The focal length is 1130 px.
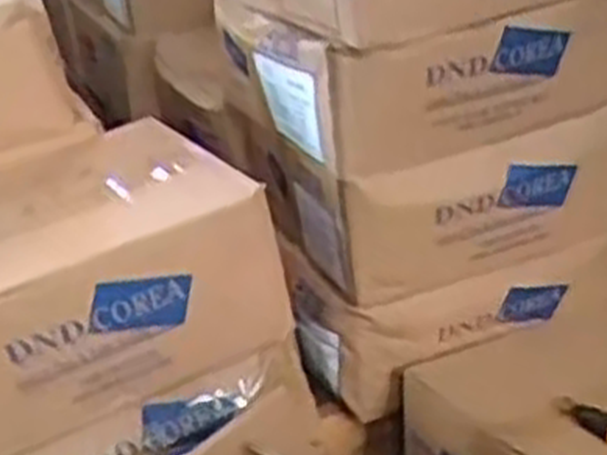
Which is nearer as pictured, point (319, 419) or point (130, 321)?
point (130, 321)

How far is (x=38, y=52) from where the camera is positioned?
1.159 meters

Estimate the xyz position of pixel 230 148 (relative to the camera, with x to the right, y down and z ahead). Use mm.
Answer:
(-85, -92, 1338)

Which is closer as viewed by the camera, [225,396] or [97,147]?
[225,396]

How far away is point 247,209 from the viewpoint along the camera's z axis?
0.953 metres

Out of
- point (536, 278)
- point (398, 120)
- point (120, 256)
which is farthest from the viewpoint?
point (536, 278)

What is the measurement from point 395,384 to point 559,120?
11.75 inches

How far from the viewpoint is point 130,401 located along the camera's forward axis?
37.68 inches

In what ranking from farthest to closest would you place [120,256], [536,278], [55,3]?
[55,3] → [536,278] → [120,256]

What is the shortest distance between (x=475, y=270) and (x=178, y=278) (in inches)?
11.91

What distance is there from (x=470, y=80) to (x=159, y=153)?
1.051ft

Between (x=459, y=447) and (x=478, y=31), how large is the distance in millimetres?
371

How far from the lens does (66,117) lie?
1.189 metres

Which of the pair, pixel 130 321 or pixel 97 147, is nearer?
pixel 130 321

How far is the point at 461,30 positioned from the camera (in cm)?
99.3

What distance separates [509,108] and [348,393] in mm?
317

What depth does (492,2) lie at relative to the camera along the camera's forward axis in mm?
992

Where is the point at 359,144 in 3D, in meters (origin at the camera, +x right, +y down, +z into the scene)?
(0.052, -0.077, 1.047)

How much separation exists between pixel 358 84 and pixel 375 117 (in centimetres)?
4.1

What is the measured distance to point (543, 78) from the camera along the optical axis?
104.1 cm

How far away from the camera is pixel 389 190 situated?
1.033 m

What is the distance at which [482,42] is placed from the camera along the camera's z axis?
1008mm

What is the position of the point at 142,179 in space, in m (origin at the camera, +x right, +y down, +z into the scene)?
(-0.155, -0.046, 1.113)
